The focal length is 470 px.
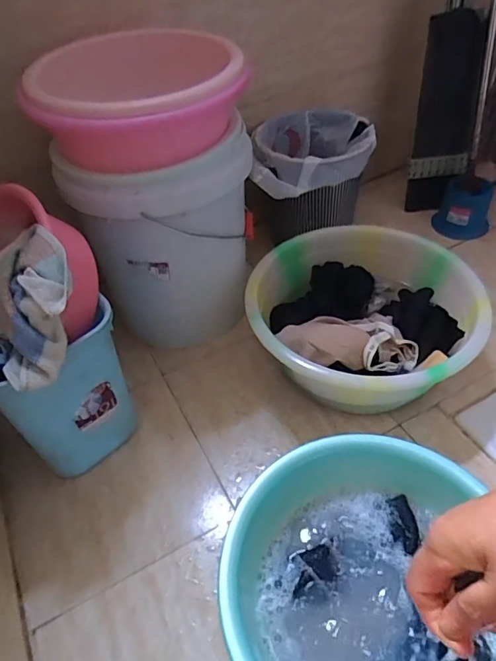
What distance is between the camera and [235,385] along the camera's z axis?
2.751ft

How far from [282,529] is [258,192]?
628mm

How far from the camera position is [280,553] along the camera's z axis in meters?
0.597

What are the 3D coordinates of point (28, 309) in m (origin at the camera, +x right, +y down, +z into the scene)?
(-0.240, -0.023, 0.510)

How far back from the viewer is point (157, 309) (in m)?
0.825

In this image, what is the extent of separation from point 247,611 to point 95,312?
41.3 centimetres

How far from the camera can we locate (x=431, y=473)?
0.597m

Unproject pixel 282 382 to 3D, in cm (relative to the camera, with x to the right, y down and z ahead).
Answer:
(6.2, 9.3, 83.4)

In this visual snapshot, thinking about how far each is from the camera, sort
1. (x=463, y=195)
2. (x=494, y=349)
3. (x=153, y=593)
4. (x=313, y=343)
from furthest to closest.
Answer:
(x=463, y=195) → (x=494, y=349) → (x=313, y=343) → (x=153, y=593)

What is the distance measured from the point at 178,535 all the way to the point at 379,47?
1061 millimetres

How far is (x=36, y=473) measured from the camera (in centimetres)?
71.6

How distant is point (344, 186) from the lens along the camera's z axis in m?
0.945

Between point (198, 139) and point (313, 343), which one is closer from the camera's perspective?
point (198, 139)

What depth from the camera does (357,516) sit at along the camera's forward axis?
0.617 metres

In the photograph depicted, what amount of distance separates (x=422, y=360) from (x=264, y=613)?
0.449 m

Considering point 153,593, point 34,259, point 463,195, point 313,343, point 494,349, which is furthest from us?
point 463,195

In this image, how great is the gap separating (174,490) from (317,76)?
0.872 m

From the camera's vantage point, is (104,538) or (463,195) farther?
(463,195)

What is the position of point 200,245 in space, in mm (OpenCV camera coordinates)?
(-76, -135, 742)

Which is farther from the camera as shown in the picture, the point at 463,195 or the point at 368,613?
the point at 463,195

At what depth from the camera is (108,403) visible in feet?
2.223

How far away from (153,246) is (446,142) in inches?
29.09

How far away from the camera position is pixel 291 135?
102.5 centimetres
